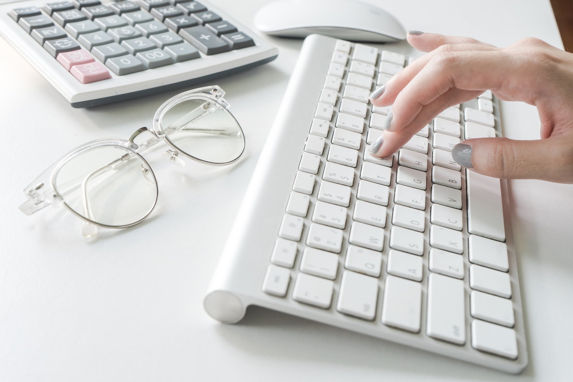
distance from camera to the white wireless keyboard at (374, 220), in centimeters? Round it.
29

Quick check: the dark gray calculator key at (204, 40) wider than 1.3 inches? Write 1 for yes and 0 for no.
0

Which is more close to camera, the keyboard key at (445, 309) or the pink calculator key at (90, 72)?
keyboard key

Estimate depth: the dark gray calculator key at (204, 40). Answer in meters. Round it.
0.39

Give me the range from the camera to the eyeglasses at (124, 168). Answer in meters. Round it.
0.32

